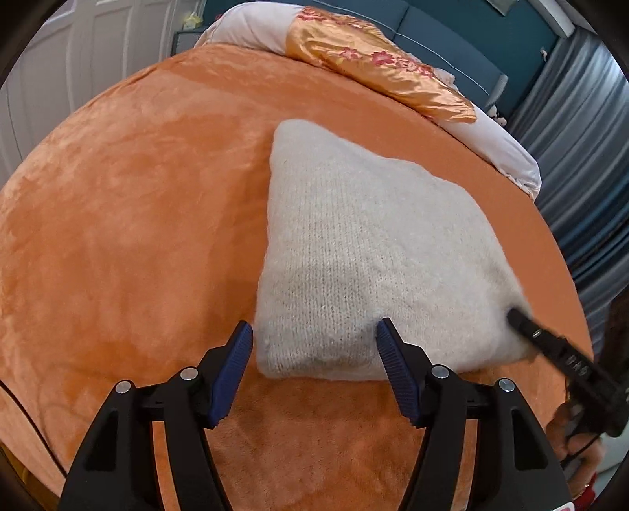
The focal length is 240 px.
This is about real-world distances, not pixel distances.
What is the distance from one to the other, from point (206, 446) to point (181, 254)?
0.144 metres

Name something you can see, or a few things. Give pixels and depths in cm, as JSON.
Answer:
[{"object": "sweater", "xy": [377, 236], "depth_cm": 14.8}, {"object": "pillows", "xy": [377, 67], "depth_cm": 61.0}, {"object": "orange blanket", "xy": [138, 197], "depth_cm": 16.8}]

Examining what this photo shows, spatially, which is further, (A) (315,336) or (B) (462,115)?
(B) (462,115)

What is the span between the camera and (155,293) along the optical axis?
0.452ft

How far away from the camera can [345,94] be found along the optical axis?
518mm

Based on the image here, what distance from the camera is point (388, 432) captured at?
5.53 inches

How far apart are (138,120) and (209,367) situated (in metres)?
0.334

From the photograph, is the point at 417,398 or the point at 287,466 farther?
the point at 287,466

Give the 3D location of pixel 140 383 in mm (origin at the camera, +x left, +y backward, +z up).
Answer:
(104, -104, -71)

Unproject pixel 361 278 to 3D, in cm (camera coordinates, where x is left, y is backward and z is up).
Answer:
(-2.4, -12.8, -0.8)

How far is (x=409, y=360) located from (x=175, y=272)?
0.504 ft

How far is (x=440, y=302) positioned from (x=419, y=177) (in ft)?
0.524

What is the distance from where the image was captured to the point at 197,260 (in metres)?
0.163

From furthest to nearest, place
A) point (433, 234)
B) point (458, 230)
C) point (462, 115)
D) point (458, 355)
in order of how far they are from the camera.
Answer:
1. point (462, 115)
2. point (458, 230)
3. point (433, 234)
4. point (458, 355)

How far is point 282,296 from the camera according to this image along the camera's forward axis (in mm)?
121

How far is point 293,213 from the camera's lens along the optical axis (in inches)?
5.89

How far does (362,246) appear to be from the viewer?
0.139 m

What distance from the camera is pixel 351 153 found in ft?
0.682
